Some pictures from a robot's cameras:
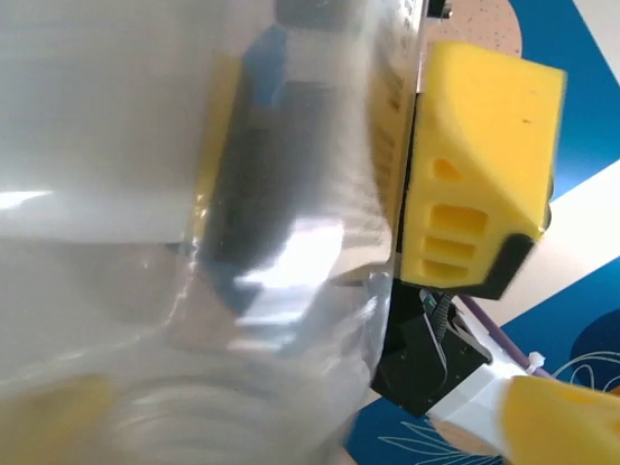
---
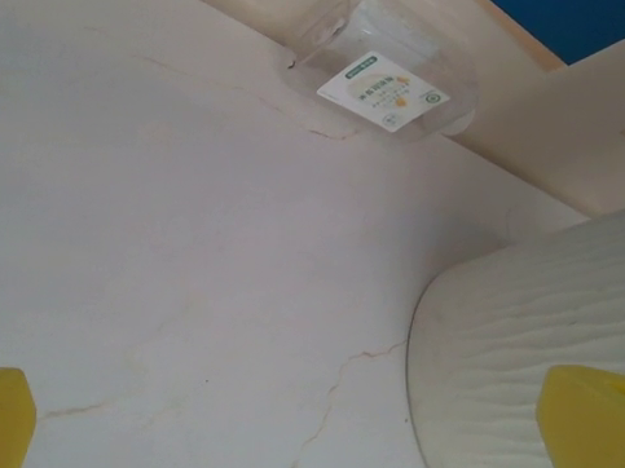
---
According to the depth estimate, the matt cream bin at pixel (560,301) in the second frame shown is 29.3 centimeters from the camera.
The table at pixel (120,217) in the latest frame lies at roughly 27.7 centimeters from the camera.
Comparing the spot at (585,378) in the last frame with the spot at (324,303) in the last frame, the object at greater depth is the spot at (324,303) in the last frame.
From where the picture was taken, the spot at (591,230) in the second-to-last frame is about 54.9 centimeters away.
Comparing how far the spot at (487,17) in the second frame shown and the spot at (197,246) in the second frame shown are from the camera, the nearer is the spot at (197,246) in the second frame shown.
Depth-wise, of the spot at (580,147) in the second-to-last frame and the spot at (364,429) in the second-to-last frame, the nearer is the spot at (580,147) in the second-to-last frame.
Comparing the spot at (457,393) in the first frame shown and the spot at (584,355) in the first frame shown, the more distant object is the spot at (584,355) in the first frame shown.
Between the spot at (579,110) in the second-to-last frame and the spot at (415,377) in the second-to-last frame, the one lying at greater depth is the spot at (579,110) in the second-to-last frame.
